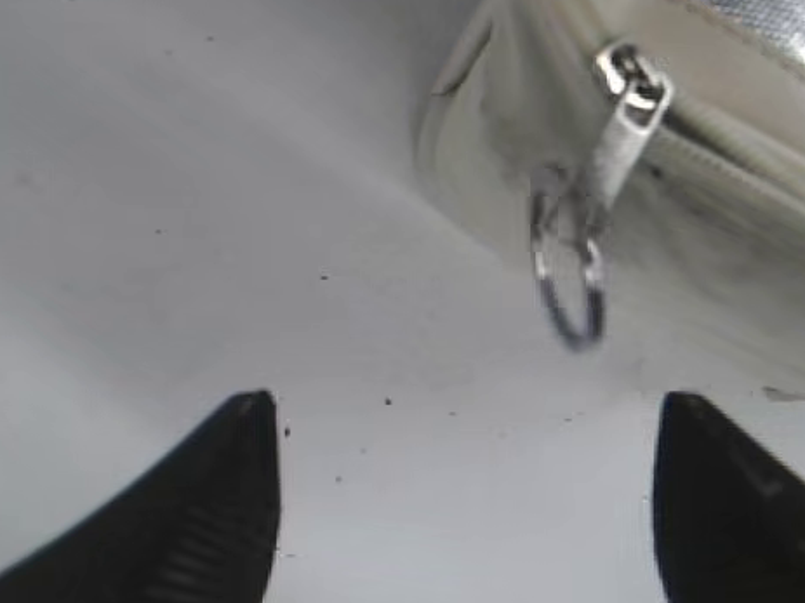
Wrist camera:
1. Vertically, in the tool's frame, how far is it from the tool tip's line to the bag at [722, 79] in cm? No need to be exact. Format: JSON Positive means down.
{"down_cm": -5}
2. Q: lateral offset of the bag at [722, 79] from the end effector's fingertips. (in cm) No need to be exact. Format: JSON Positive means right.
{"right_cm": 4}
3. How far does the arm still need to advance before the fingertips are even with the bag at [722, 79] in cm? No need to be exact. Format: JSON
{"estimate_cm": 2}
